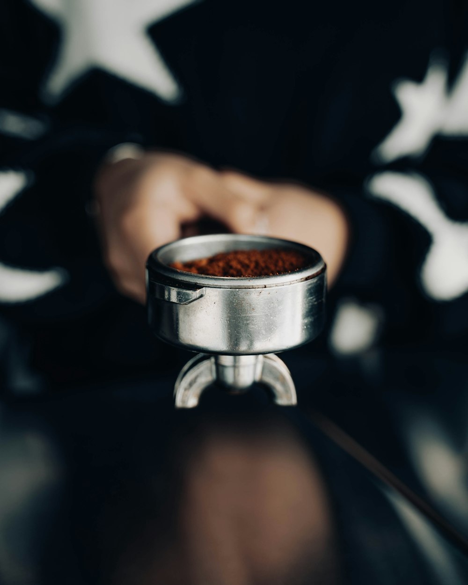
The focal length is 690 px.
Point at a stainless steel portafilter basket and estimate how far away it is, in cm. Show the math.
Location: (234, 315)
Opposite edges: (148, 299), (320, 330)
Apparent size = √((320 − 148)² + (330 − 299)²) = 175 px
Physical size ≈ 6.6 cm
Depth = focal length × physical size / apparent size = 690 × 6.6 / 175 = 26.0 cm
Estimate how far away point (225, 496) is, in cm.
33.1
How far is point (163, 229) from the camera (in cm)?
34.7
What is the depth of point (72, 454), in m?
0.362
